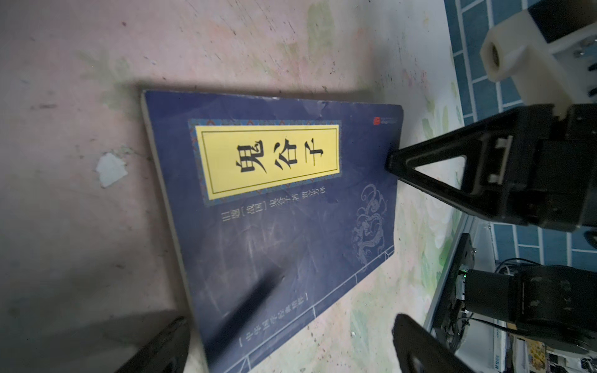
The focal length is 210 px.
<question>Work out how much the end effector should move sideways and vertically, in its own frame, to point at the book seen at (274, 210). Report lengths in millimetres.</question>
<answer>left 7 millimetres / up 32 millimetres</answer>
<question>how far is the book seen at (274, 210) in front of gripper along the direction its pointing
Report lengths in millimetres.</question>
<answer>41 millimetres</answer>
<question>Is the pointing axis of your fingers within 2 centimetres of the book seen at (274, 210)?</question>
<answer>no</answer>
